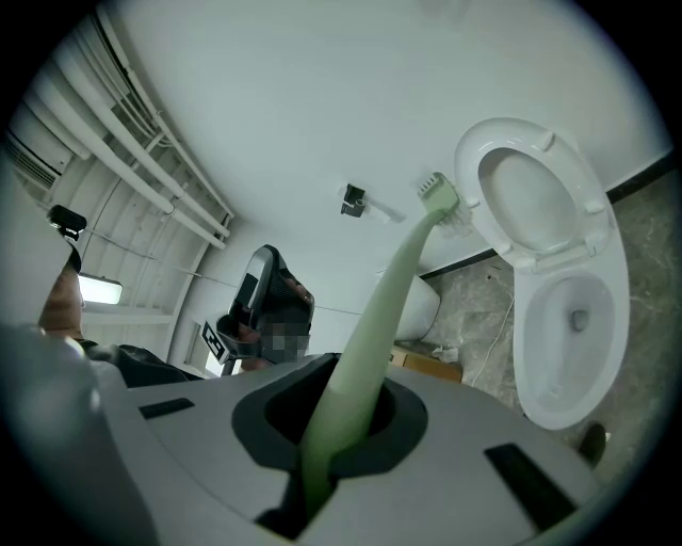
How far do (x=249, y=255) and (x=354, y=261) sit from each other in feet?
4.48

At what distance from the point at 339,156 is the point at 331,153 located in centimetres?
4.3

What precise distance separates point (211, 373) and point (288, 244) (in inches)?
85.13

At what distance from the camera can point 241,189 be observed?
4.323 feet

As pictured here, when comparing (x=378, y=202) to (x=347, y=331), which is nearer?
(x=378, y=202)

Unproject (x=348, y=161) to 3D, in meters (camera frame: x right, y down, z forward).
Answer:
(0.064, -0.594, 0.750)

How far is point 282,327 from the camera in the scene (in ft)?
0.69

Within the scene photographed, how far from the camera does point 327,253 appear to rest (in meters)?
2.04

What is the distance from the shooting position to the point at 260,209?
62.34 inches

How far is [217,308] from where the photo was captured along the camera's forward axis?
1.78 m

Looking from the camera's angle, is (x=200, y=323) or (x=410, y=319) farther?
(x=200, y=323)

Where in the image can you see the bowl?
(565, 331)

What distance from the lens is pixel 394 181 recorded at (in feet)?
2.51

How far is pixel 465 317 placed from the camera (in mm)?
965

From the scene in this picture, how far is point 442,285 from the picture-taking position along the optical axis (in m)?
1.37

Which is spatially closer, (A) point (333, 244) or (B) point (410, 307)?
(B) point (410, 307)

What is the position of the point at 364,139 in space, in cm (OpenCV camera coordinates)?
(12.8, -61.0, 60.0)

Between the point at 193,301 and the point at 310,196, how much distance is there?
2.10m

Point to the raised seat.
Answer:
[532,192]
